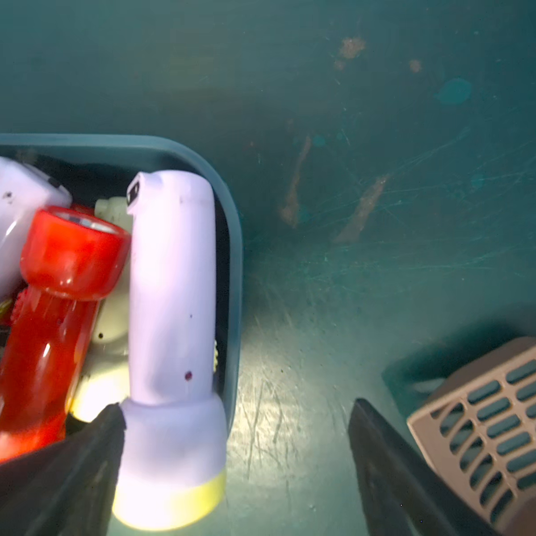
<question>Vertical misalignment, gripper frame, to the red flashlight: how much and which way? Roughly is fine.</question>
<answer>3 cm up</answer>
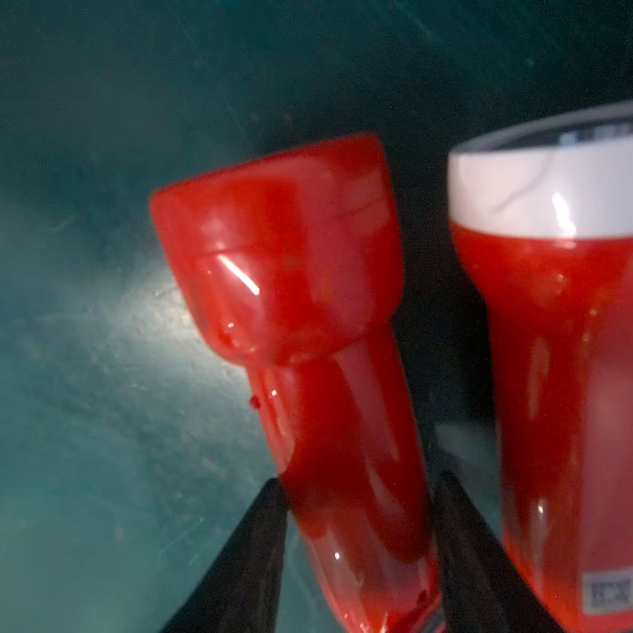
<question>Vertical misalignment, gripper frame, to the red flashlight near [278, 231]: how much and which way? Roughly is fine.</question>
<answer>7 cm up</answer>
